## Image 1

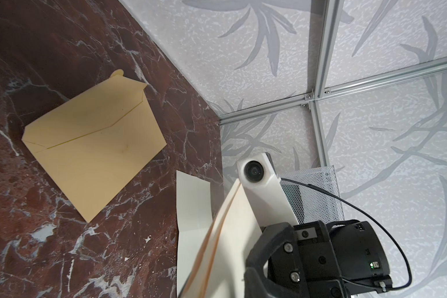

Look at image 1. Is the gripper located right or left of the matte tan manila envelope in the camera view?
right

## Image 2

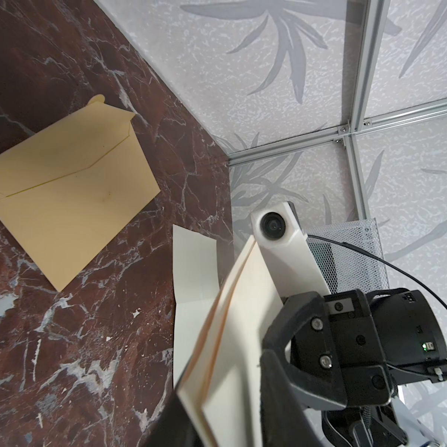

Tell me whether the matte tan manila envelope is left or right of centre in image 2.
left

